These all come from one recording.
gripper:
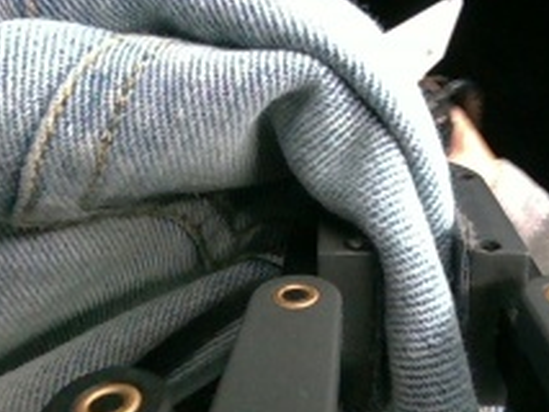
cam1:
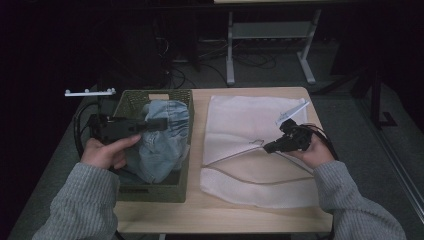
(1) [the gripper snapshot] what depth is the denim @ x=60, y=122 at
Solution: 8.3 centimeters.
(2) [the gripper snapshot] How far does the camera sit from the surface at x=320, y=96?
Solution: I'd say 8.2 centimeters.
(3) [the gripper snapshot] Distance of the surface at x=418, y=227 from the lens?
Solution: That's 8.3 centimeters.
